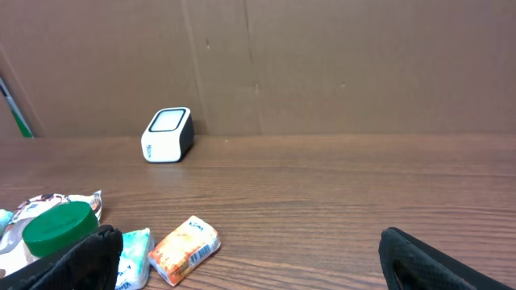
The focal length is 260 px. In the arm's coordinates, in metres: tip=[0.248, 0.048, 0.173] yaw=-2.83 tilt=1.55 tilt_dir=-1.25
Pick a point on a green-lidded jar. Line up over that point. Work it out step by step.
Green-lidded jar: pixel (67, 221)
Going straight down, the gripper lands: below the picture
Error right in the picture ≈ -0.223 m
Error up in the picture ≈ 0.147 m
Picture right, in the arm's axes = (cos(yaw), sin(yaw)) = (cos(-2.83), sin(-2.83)) = (-0.952, -0.307)
Picture up, in the arm's axes = (-sin(yaw), cos(yaw)) = (0.307, -0.952)
Move = error right × picture right + error up × picture up = -0.223 × (-0.952, -0.307) + 0.147 × (0.307, -0.952) = (0.257, -0.071) m
New position = tip + move = (0.248, 0.048) + (0.257, -0.071) = (0.505, -0.023) m
Distance to move = √(0.257² + (-0.071)²) = 0.267 m
Already lined up (within 0.02 m)? 0.267 ≥ 0.02, so no
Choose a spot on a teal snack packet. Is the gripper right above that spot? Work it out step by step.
Teal snack packet: pixel (139, 240)
Going straight down, the gripper lands: below the picture
Error right in the picture ≈ -0.166 m
Error up in the picture ≈ 0.168 m
Picture right, in the arm's axes = (cos(yaw), sin(yaw)) = (cos(-2.83), sin(-2.83)) = (-0.952, -0.307)
Picture up, in the arm's axes = (-sin(yaw), cos(yaw)) = (0.307, -0.952)
Move = error right × picture right + error up × picture up = -0.166 × (-0.952, -0.307) + 0.168 × (0.307, -0.952) = (0.210, -0.109) m
New position = tip + move = (0.248, 0.048) + (0.210, -0.109) = (0.458, -0.061) m
Distance to move = √(0.210² + (-0.109)²) = 0.237 m
Lined up (within 0.02 m)? 0.237 ≥ 0.02, so no
